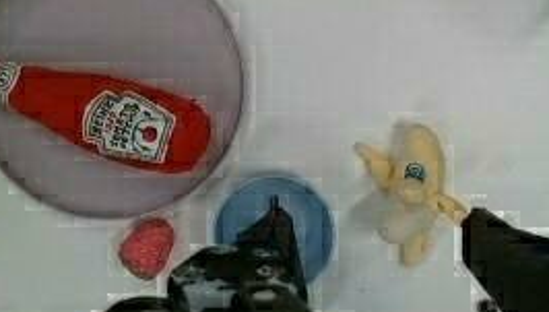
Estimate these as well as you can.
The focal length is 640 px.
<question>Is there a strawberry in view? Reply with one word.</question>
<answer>Yes</answer>
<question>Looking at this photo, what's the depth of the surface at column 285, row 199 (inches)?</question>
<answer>23.5 inches</answer>
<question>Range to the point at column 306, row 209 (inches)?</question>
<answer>23.7 inches</answer>
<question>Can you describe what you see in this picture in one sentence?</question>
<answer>A red toy ketchup bottle lies on a round greyish plate on a white surface, with a strawberry, a round blue dish and a yellow peeled-banana toy nearby, and dark gripper parts at the bottom and right edges.</answer>
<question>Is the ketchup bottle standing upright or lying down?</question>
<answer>The ketchup bottle is lying down.</answer>
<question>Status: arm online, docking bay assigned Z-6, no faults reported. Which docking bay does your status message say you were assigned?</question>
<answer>The assigned docking bay is Z-6.</answer>
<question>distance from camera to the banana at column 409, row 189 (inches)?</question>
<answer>23.8 inches</answer>
